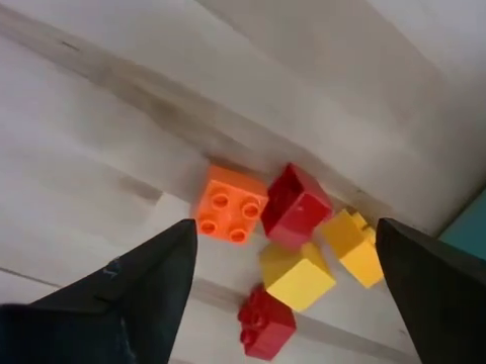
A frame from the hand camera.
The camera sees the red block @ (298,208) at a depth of 15.9 centimeters.
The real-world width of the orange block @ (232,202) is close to 3.0 centimeters.
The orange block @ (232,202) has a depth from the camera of 16.3 centimeters.
